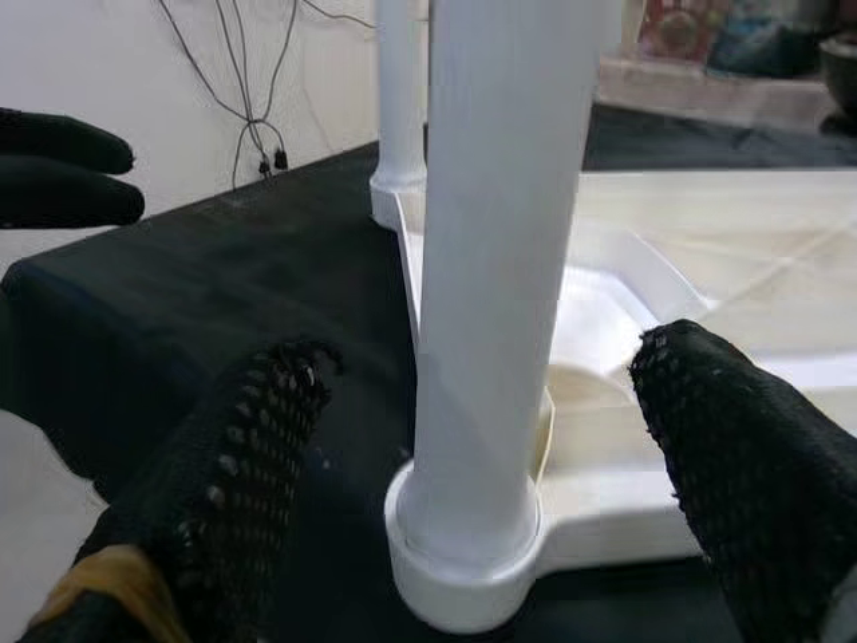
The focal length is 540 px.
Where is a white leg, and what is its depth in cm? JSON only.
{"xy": [513, 60], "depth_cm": 10.7}
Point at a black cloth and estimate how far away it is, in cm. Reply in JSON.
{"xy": [126, 318], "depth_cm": 31.2}
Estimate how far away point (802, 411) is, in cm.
6.8
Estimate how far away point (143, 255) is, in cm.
37.5
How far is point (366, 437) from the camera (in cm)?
23.3
